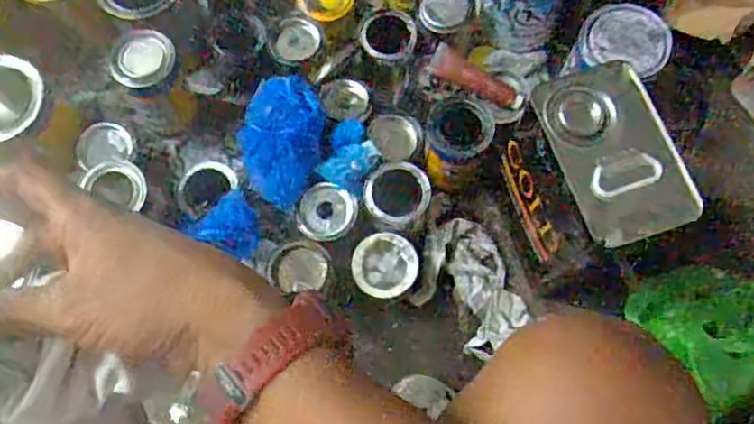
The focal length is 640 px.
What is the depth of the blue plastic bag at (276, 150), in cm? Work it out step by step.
Edge pixels: (283, 76), (283, 210)
Real size ≈ 15.5 cm
Size in the image = 210 − 76 = 134 px
Distance from the camera = focal length × real size / size in the image = 640 × 15.5 / 134 = 74.0 cm
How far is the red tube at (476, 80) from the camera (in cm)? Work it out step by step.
Edge pixels: (434, 52), (520, 108)
Real size ≈ 12.2 cm
Size in the image = √((520 − 434)² + (108 − 52)²) = 103 px
Distance from the camera = focal length × real size / size in the image = 640 × 12.2 / 103 = 75.8 cm
